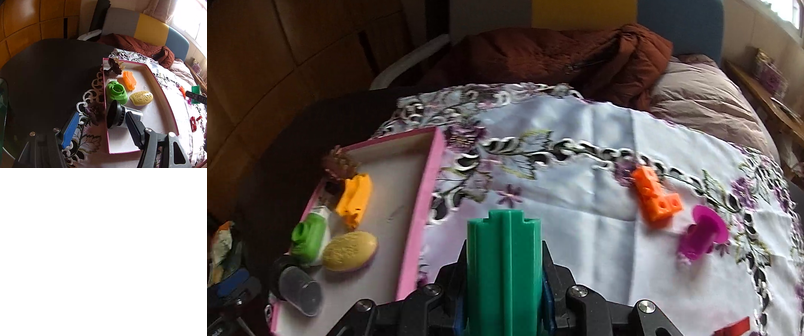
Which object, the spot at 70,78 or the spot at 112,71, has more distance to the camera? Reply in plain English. The spot at 112,71 is more distant.
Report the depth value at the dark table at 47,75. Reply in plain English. Its depth is about 25.5 centimeters.
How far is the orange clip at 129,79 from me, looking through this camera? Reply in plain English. It's about 25.4 centimeters away.
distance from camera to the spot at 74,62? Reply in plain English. It's roughly 32.5 centimeters from the lens.
